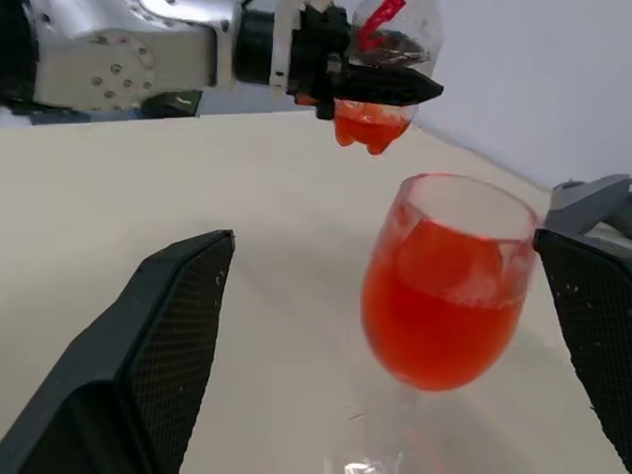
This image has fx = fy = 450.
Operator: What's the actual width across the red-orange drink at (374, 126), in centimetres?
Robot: around 4.9 centimetres
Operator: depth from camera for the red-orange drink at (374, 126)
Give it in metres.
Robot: around 0.315 metres
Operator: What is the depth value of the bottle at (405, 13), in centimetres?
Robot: around 27.3 centimetres
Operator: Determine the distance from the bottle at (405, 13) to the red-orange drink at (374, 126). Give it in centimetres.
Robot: around 7.7 centimetres
